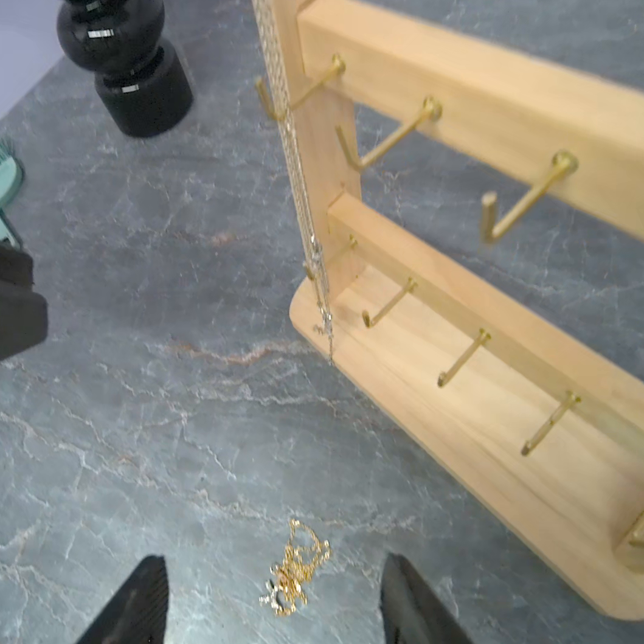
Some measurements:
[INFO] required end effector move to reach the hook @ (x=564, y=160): 7.2 cm right; 8.2 cm up; 4.9 cm forward.
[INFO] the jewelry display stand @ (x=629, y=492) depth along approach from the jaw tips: 9.3 cm.
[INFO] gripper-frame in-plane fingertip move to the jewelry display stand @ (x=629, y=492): 18.0 cm right; 6.4 cm down.
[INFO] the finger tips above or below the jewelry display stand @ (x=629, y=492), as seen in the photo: Below.
